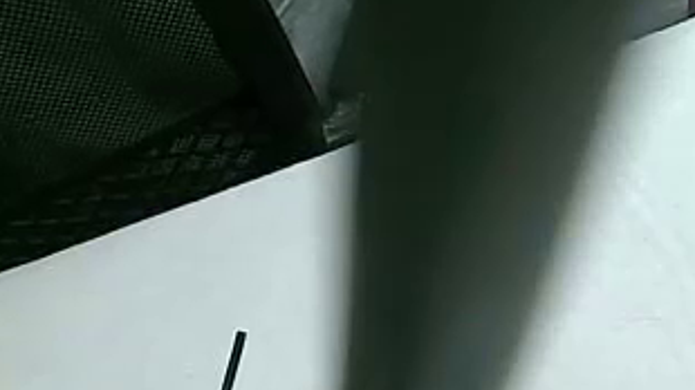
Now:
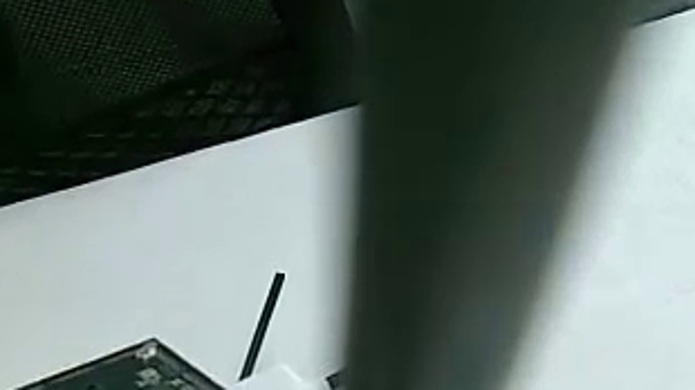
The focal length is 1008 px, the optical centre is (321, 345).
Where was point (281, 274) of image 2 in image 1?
[243, 332]
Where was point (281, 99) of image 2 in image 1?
[244, 152]
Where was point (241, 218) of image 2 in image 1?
[206, 277]
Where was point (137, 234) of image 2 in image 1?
[107, 299]
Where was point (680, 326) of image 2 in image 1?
[632, 355]
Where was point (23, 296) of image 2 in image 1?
out of view
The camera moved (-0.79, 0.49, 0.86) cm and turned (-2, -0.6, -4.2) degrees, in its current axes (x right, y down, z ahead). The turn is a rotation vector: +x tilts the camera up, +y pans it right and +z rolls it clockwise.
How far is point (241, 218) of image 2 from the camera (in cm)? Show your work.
Same point in image 1: (206, 277)
Lens distortion: small
With the camera's turn undone = (206, 277) rotated by (2, 0.6, 4.2) degrees = (223, 234)
Shift in x = 223 − 241 = -18 px
Pixels from centre = 223 − 321 = -98 px
Depth = (focal length × move right − pixels from centre × move ahead) ÷ shift = (1008 × (-0.79) − (-98) × 0.86) ÷ (-18) = (-796.32 − (-84.28)) ÷ (-18) = -712.04 ÷ (-18) = 39.6 cm
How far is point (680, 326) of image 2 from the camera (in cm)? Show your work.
Same point in image 1: (632, 355)
Lens distortion: small
With the camera's turn undone = (632, 355) rotated by (2, 0.6, 4.2) degrees = (643, 343)
Shift in x = 643 − 680 = -37 px
Pixels from centre = 643 − 321 = 322 px
Depth = (focal length × move right − pixels from centre × move ahead) ÷ shift = (1008 × (-0.79) − 322 × 0.86) ÷ (-37) = (-796.32 − 276.92) ÷ (-37) = -1073.24 ÷ (-37) = 29.0 cm
